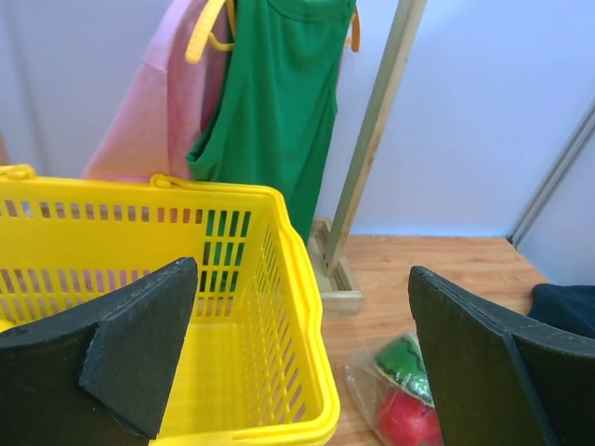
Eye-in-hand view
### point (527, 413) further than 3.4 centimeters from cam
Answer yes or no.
Yes.

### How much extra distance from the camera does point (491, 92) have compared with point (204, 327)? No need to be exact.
Roughly 18 centimeters.

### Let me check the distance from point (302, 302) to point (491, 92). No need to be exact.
Roughly 66 centimeters.

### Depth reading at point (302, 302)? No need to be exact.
Roughly 33 centimeters.

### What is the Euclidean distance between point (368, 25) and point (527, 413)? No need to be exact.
Roughly 66 centimeters.

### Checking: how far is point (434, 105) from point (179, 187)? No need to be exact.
Roughly 54 centimeters.

